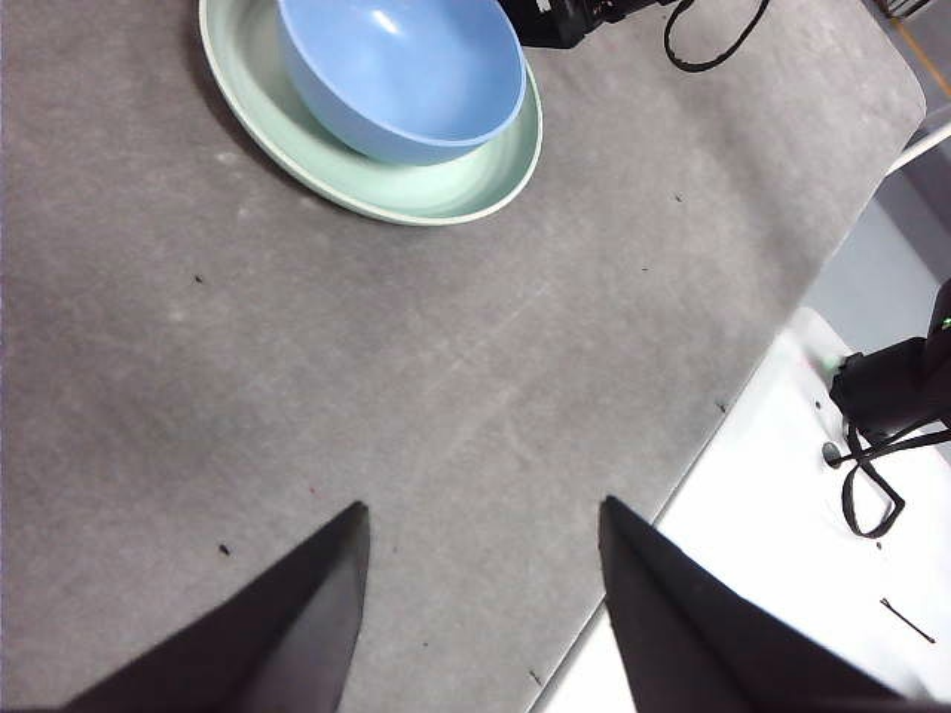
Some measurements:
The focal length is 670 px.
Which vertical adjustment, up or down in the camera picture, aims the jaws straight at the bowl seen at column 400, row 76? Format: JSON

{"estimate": "up"}

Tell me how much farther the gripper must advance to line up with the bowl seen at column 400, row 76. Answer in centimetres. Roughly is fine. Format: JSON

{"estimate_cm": 34}

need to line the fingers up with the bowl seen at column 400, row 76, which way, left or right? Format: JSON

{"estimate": "left"}

